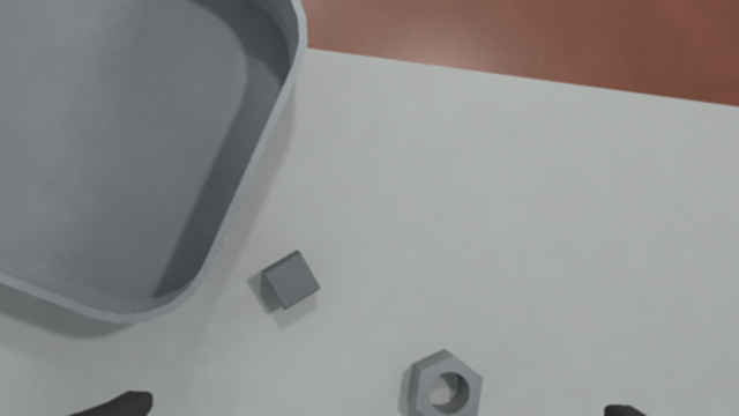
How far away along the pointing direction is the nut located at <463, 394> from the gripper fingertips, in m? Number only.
0.243

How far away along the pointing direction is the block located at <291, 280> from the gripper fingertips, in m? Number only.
0.214

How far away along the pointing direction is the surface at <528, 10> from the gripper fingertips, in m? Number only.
0.283

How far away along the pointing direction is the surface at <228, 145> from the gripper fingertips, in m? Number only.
0.232

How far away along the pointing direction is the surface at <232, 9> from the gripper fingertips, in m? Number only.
0.237

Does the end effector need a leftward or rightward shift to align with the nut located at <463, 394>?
right

